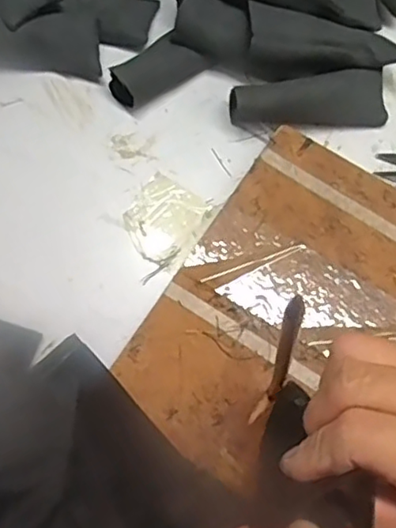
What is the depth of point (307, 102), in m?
0.395
